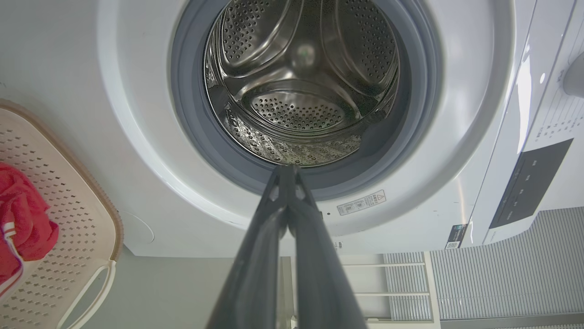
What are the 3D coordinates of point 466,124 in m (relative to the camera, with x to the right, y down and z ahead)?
(0.227, -0.045, 0.284)

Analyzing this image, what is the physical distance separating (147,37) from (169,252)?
1.425 ft

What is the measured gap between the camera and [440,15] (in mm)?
229

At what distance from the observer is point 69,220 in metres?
0.37

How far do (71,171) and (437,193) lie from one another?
55.2 cm

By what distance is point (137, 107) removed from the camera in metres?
0.32

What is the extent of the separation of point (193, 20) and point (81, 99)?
0.657ft

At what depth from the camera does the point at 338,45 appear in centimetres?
58.7

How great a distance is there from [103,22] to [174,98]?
0.366 feet

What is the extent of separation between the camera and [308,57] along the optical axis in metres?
0.62

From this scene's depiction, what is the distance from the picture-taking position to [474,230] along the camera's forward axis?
0.37 meters

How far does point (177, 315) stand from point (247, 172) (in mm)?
604

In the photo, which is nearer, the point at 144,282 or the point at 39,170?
the point at 39,170

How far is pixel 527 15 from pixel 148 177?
529mm

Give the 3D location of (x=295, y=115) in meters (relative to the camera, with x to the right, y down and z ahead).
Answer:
(0.018, -0.143, 0.735)

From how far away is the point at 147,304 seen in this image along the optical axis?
1.907 feet

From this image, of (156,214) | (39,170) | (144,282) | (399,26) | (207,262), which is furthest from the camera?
(207,262)

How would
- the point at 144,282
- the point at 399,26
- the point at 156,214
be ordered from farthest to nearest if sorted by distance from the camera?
the point at 144,282, the point at 156,214, the point at 399,26

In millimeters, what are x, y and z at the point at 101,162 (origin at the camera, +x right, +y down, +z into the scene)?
(-313, 6, 365)

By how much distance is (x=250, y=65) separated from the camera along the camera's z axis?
2.124 feet

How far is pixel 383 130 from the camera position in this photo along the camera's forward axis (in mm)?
352

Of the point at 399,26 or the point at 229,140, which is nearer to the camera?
the point at 399,26

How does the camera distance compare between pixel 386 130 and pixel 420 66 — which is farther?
pixel 386 130
